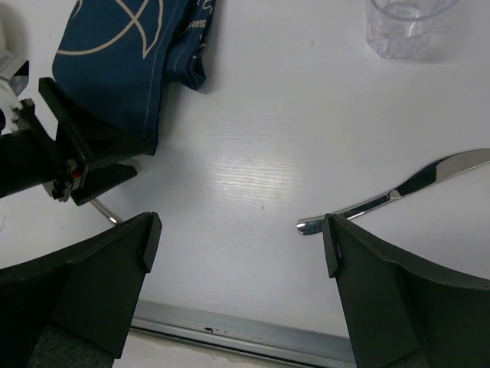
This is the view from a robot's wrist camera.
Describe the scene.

A white tabletop is seen from above, with a metal knife on the right, a clear cup at the top right and a dark blue cloth at the top left. Another black gripper reaches in from the left, near the cloth. Two dark gripper fingers are in the foreground at the bottom.

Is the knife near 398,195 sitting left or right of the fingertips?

Right.

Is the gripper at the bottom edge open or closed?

It is open.

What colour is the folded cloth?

The cloth is dark blue with pale markings.

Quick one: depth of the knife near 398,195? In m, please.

Roughly 0.327m.

